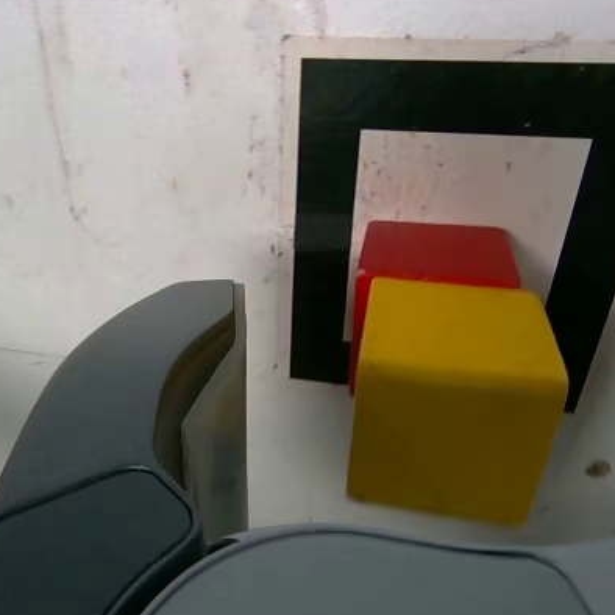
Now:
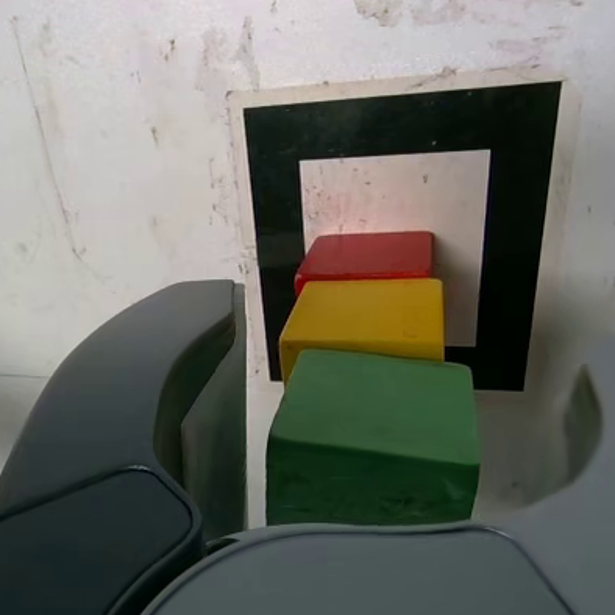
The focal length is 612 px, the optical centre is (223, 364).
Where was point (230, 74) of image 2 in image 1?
[291, 13]
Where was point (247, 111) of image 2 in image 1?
[306, 62]
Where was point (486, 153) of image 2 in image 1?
[586, 143]
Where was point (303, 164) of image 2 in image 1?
[365, 134]
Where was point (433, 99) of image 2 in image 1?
[536, 71]
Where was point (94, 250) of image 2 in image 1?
[97, 212]
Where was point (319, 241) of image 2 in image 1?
[372, 227]
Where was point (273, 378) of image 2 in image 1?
[298, 376]
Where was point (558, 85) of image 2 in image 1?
out of view
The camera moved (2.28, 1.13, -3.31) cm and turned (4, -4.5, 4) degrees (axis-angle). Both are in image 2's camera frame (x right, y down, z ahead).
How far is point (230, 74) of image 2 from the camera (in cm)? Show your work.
Same point in image 1: (291, 13)
Lens distortion: small
Without the rotation = (291, 13) rotated by (-4, 4.5, -4) degrees = (314, 59)
Disparity in x = 314 - 230 = 84 px
Pixels from centre = 314 - 223 = 91 px
Depth = (focal length × move right - pixels from centre × move ahead) / disparity = (612 × 2.28 - 91 × (-3.31)) / 84 = (1395.36 - (-301.21)) / 84 = 1696.57 / 84 = 20.2 cm
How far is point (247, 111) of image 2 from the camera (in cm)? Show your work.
Same point in image 1: (306, 62)
Lens distortion: small
Without the rotation = (306, 62) rotated by (-4, 4.5, -4) degrees = (333, 104)
Disparity in x = 333 - 247 = 86 px
Pixels from centre = 333 - 223 = 110 px
Depth = (focal length × move right - pixels from centre × move ahead) / disparity = (612 × 2.28 - 110 × (-3.31)) / 86 = (1395.36 - (-364.1)) / 86 = 1759.46 / 86 = 20.5 cm
